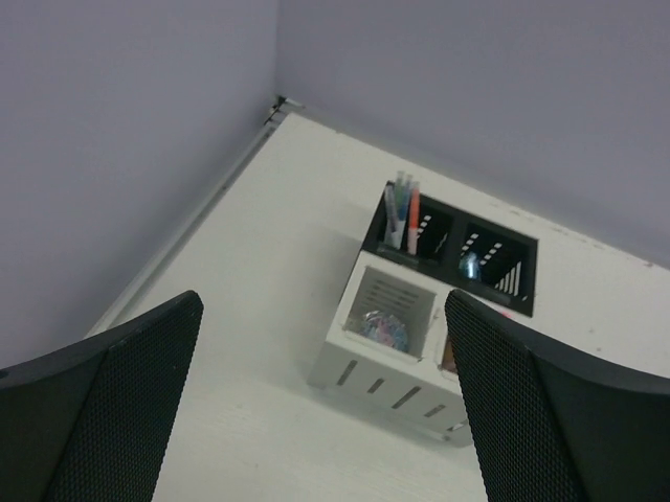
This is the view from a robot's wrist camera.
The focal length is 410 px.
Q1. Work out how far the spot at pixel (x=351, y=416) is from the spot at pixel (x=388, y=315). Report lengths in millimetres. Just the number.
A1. 120

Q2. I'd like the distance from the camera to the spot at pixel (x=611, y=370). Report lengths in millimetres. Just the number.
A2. 80

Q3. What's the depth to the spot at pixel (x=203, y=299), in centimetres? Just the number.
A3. 49.2

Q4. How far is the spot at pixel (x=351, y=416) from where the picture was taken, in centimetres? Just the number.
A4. 44.7

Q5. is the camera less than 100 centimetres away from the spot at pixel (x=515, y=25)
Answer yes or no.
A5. Yes.

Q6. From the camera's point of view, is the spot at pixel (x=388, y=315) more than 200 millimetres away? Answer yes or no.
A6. Yes.

